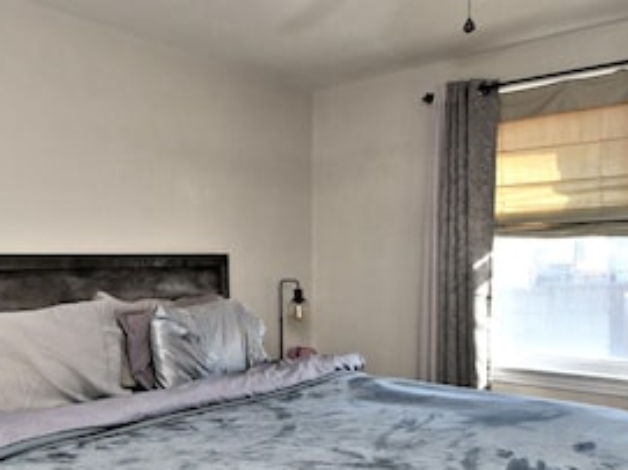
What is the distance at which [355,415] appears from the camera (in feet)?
7.16

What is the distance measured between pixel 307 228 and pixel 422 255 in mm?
788

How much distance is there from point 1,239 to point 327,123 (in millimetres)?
2354

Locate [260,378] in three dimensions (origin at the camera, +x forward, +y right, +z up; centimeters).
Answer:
(255, -21, -54)

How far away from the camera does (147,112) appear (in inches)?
129

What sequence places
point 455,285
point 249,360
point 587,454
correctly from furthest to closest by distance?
point 455,285, point 249,360, point 587,454

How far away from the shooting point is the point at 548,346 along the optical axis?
3.69 meters

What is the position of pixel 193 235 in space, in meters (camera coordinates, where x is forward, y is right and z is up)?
(3.53, -0.64, 0.00)

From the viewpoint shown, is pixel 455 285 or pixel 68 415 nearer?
pixel 68 415

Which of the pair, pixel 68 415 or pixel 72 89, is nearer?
pixel 68 415

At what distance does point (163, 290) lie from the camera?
3253 mm

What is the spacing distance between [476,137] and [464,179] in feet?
0.72

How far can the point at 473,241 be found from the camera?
3729mm

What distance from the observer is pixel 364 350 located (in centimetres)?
416

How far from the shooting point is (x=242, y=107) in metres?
3.88

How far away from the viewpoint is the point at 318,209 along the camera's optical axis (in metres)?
4.40

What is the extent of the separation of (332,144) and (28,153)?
6.92ft

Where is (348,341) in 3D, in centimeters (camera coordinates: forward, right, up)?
(424, 19, -65)

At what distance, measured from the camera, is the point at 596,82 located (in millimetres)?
3542

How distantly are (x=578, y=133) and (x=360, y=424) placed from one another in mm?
2147

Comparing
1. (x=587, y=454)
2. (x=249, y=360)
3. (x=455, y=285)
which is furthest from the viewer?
(x=455, y=285)

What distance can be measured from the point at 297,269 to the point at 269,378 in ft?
5.67

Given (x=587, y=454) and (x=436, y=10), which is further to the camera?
(x=436, y=10)
